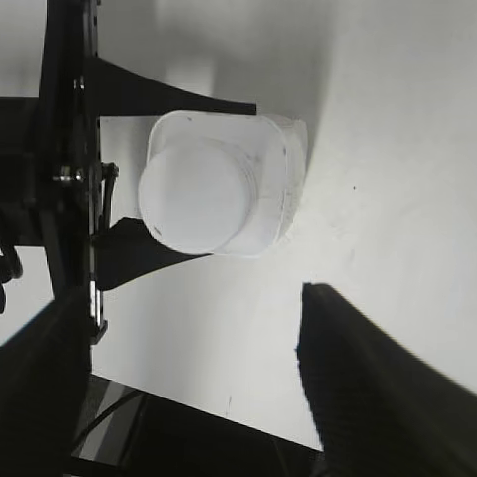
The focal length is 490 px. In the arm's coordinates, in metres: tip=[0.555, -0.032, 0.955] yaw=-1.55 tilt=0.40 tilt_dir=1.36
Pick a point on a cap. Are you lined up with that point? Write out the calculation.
Cap: at (196, 192)
Going straight down, the gripper lands at: (268, 223)
Error right in the picture ~ -0.021 m
Error up in the picture ~ 0.017 m
Picture right, in the arm's axes = (cos(yaw), sin(yaw)) = (cos(-1.55), sin(-1.55)) = (0.021, -1.000)
Picture up, in the arm's axes = (-sin(yaw), cos(yaw)) = (1.000, 0.021)
Move = error right * picture right + error up * picture up = -0.021 * (0.021, -1.000) + 0.017 * (1.000, 0.021) = (0.017, 0.021) m
New position = tip + move = (0.555, -0.032) + (0.017, 0.021) = (0.572, -0.011) m
Length of the move = sqrt(0.017**2 + 0.021**2) = 0.027 m
Lined up (within 0.02 m)? 0.027 >= 0.02, so no
